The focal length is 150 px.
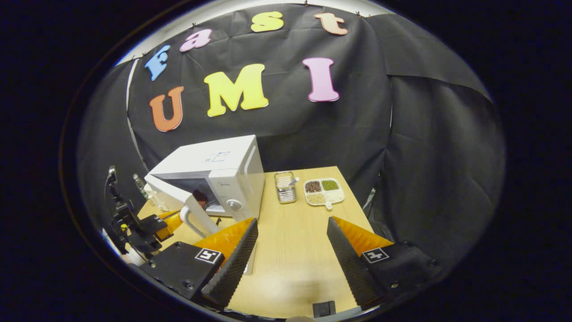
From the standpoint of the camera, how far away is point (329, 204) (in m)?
0.505

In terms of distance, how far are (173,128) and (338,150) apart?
1070 mm

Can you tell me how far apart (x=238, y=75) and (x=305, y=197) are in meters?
0.778

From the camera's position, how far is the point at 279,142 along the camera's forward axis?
784mm

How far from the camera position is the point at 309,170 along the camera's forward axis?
74.8cm

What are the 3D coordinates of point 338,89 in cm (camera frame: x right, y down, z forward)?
(26.0, -44.9, 61.3)

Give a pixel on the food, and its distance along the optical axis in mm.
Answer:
[200,197], 514 mm

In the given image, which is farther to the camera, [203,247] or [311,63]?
[311,63]

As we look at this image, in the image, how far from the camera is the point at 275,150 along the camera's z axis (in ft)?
2.640

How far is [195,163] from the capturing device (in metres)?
0.397

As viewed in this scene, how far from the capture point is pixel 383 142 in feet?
2.454

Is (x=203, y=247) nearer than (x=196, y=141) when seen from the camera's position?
Yes

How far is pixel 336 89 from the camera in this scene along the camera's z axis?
2.016 ft

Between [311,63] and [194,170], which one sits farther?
[311,63]

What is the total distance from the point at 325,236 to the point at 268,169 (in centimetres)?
57.9

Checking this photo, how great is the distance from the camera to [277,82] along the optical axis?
615 millimetres

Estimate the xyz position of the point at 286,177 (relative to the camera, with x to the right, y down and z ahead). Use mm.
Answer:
(-9, 61, 594)

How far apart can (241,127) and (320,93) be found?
475 mm

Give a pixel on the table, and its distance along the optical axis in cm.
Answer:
(295, 250), 36.1 cm
